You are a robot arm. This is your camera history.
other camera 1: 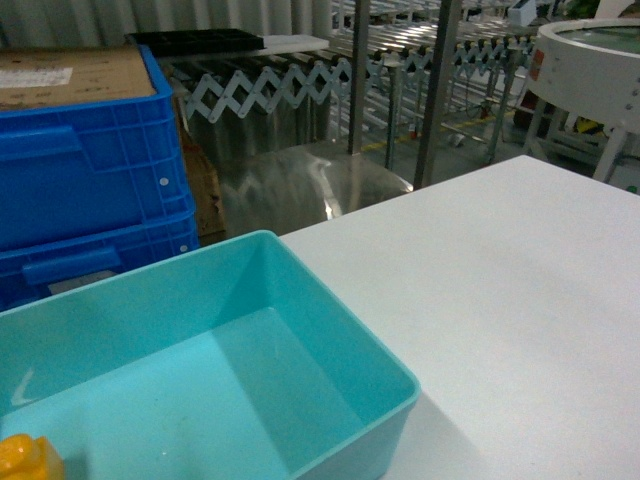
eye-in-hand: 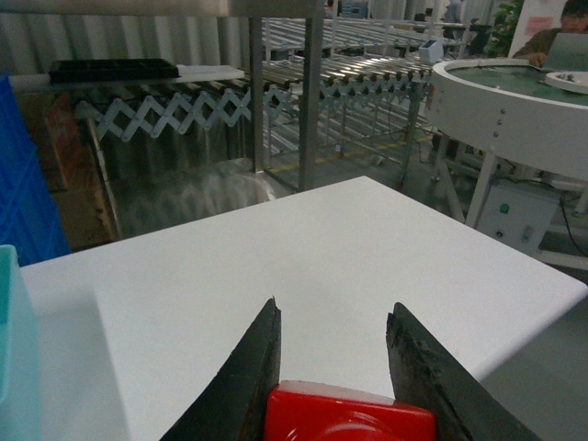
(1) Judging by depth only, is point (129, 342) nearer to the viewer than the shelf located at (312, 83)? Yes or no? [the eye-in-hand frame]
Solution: Yes.
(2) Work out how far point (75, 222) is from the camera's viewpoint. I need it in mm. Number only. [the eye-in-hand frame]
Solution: 1026
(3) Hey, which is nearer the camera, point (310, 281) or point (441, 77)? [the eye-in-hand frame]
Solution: point (310, 281)
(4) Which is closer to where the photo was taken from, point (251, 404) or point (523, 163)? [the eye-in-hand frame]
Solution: point (251, 404)
